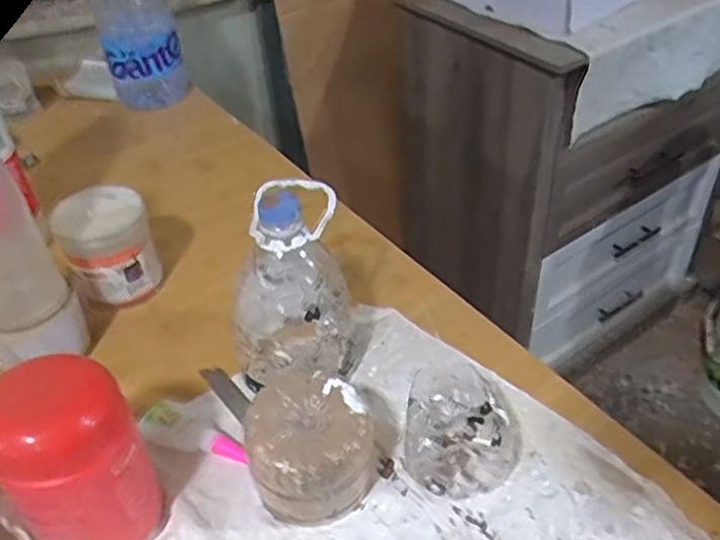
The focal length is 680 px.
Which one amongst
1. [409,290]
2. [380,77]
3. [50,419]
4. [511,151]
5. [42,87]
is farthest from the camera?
[380,77]

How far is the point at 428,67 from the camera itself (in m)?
1.246

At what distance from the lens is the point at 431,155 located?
138.0cm

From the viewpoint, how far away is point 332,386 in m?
0.469

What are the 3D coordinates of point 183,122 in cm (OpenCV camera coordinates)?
(-24.7, -20.7, 95.9)

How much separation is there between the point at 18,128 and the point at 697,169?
1.294 m

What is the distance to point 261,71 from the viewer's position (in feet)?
4.252

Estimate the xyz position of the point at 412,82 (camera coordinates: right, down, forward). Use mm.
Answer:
(102, -360, 1301)

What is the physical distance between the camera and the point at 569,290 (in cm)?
141.5

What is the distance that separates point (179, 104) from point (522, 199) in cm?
60.1

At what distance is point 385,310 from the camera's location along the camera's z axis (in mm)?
639

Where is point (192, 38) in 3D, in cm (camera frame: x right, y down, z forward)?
(-31.4, -43.5, 128.3)

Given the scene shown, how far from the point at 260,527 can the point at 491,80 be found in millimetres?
873

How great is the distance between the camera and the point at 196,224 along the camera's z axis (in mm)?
763

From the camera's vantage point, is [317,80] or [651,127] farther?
[317,80]

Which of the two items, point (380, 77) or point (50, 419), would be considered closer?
point (50, 419)

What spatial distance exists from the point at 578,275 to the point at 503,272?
178 mm

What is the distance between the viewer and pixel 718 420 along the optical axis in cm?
150.9

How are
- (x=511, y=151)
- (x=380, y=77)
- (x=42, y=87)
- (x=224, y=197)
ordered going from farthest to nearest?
1. (x=380, y=77)
2. (x=511, y=151)
3. (x=42, y=87)
4. (x=224, y=197)

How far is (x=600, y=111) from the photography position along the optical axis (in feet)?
3.638

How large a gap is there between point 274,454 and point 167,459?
0.131m

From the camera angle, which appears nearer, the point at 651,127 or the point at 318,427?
the point at 318,427

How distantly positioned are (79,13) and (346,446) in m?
0.904
